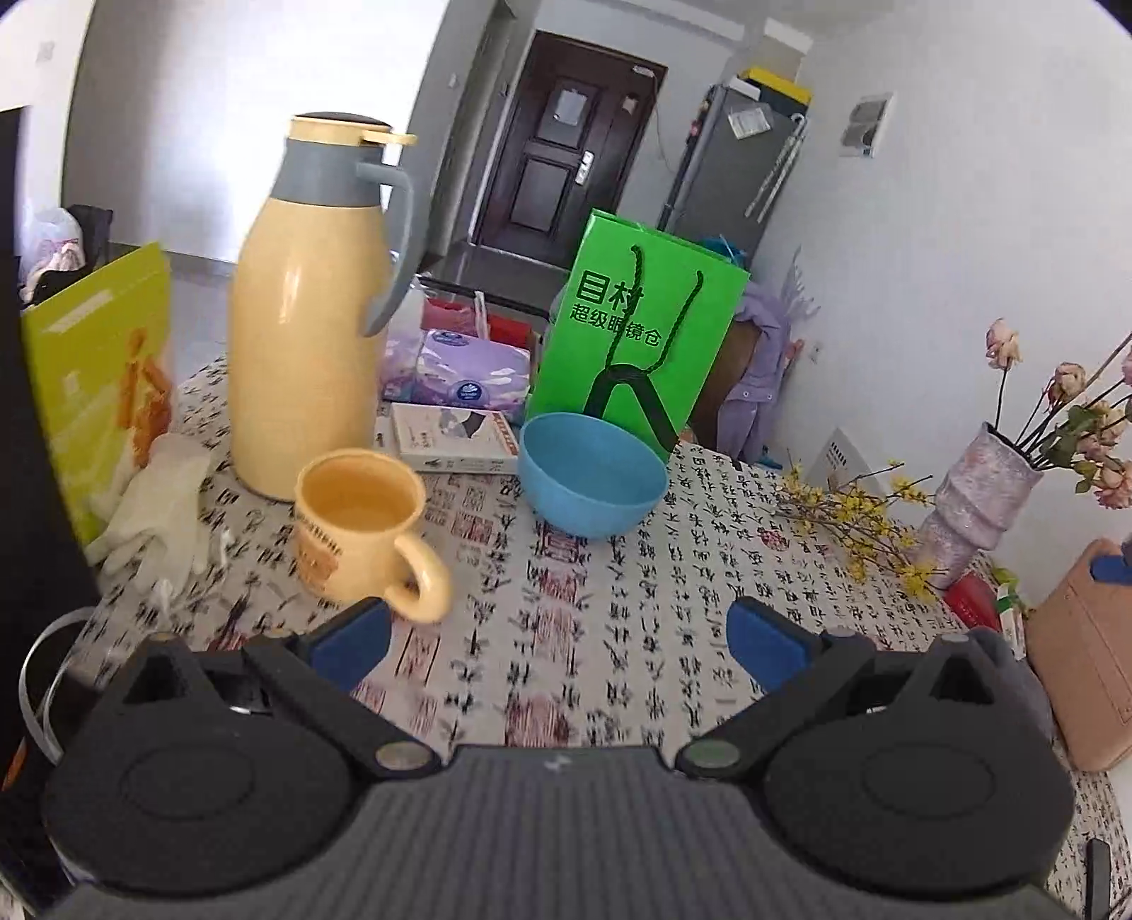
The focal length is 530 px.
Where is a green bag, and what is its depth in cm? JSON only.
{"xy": [640, 333], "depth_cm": 51.8}
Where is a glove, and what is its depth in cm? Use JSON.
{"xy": [166, 514], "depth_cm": 32.1}
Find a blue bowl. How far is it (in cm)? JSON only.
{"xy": [593, 475], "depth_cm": 54.8}
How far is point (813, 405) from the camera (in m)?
1.79
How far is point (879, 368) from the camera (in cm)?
144.3
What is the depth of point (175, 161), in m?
2.05
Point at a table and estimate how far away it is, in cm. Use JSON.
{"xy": [637, 609], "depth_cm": 44.4}
